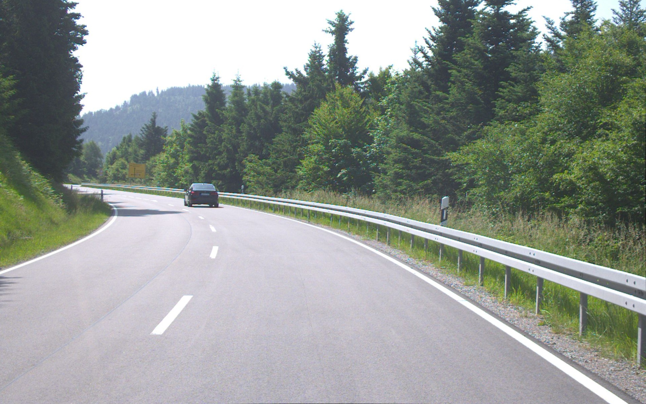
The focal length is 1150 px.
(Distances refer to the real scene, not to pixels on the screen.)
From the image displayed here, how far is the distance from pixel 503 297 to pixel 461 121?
3573 cm

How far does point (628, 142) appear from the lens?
1122 inches

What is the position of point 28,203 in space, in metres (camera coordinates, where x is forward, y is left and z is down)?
(40.41, 10.24, 0.21)

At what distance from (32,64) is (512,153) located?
32.9 m

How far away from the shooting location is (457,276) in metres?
19.7

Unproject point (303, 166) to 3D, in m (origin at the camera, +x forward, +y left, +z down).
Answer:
(78.43, 1.19, -2.12)

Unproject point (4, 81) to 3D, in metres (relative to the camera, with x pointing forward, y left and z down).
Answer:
(49.61, 13.60, -4.99)

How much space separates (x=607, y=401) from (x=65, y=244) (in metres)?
22.2

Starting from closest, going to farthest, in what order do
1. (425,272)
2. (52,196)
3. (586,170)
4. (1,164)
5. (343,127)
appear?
(425,272), (586,170), (1,164), (52,196), (343,127)

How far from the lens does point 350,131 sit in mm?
71129

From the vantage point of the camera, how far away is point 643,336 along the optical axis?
10.4 m

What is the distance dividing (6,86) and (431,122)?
21863mm

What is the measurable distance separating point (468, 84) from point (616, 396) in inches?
1649

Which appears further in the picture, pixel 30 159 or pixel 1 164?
pixel 30 159

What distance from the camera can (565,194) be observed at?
3418 cm

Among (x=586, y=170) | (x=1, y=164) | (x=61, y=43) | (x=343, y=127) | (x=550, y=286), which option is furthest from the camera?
(x=343, y=127)

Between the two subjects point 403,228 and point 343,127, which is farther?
point 343,127

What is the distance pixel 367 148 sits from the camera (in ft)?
223

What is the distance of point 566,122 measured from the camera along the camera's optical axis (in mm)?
36770

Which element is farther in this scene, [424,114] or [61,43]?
[61,43]

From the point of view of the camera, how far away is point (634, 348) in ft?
34.4

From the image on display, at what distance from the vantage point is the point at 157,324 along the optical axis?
1248 cm

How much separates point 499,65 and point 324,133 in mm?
23118
